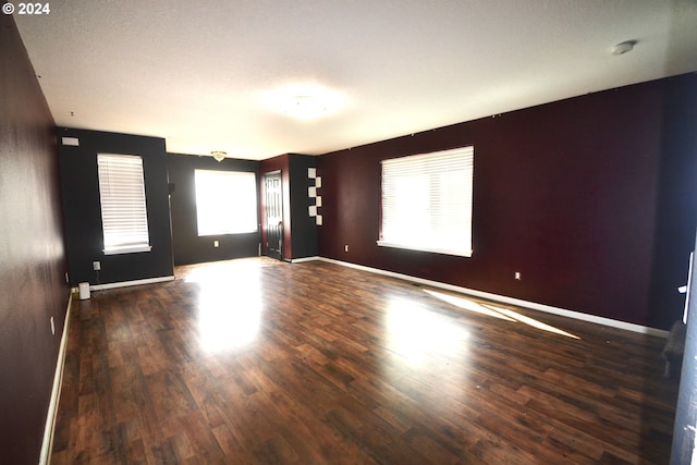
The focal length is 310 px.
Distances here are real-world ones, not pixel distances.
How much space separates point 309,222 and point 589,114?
18.3 feet

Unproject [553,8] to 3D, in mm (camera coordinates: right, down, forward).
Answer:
(1276, -1395, 1902)

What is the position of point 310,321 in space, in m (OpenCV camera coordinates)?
(-0.44, 1.04, 3.55)

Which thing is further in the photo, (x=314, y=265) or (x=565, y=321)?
(x=314, y=265)

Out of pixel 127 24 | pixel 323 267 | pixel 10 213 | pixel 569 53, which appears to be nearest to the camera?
pixel 10 213

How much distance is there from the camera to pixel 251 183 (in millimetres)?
7992

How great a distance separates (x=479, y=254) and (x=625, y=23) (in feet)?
9.46

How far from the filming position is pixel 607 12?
1944mm

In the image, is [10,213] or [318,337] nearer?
[10,213]

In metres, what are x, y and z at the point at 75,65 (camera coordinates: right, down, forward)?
(-2.28, -1.39, 2.55)

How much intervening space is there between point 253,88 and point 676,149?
412 centimetres

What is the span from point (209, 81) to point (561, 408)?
3.85 m

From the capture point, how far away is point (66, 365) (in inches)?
104

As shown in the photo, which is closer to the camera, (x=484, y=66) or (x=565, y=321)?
(x=484, y=66)

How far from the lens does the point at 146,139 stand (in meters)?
5.14

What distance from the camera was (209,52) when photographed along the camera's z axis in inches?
93.1

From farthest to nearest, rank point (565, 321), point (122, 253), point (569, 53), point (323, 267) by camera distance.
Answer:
point (323, 267)
point (122, 253)
point (565, 321)
point (569, 53)

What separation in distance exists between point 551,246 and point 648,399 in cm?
188

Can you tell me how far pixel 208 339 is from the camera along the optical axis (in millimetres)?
3098

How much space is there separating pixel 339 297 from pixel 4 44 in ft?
12.5

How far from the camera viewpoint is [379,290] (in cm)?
484

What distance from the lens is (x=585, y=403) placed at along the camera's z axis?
209 cm

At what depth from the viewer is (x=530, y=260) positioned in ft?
12.7
